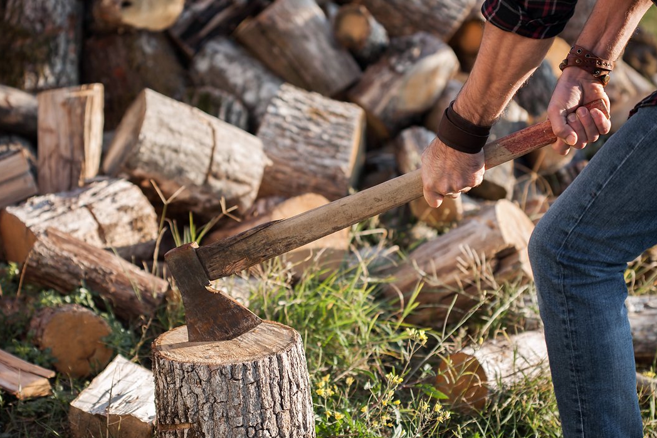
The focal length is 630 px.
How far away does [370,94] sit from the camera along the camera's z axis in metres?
4.41

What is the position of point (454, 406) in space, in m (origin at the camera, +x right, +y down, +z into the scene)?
(0.49, 0.73, 2.44)

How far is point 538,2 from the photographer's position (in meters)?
1.40

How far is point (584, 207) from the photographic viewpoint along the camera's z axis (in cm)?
151

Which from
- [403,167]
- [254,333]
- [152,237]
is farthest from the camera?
[403,167]

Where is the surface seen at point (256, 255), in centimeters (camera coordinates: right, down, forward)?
(-22, 11, 193)

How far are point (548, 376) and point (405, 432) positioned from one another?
0.70 meters

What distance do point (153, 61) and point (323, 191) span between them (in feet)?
5.54

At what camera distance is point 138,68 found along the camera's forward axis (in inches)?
174

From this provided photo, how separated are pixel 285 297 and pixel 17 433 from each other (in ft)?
3.74

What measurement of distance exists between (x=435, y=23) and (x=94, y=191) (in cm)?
279

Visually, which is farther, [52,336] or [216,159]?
[216,159]

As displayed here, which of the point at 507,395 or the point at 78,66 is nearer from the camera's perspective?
the point at 507,395

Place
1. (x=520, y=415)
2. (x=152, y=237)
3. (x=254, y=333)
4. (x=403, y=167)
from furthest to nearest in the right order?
(x=403, y=167)
(x=152, y=237)
(x=520, y=415)
(x=254, y=333)

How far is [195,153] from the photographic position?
11.1 ft

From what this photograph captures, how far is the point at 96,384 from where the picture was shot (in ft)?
7.64

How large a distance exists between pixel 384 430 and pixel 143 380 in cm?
92

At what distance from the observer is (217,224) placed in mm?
3605

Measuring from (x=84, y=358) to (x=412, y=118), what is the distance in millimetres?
2844

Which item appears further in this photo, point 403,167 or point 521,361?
point 403,167

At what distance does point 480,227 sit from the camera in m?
3.04

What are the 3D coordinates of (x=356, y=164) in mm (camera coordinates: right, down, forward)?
(182, -354, 4079)

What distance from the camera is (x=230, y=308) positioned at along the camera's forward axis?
6.61 ft
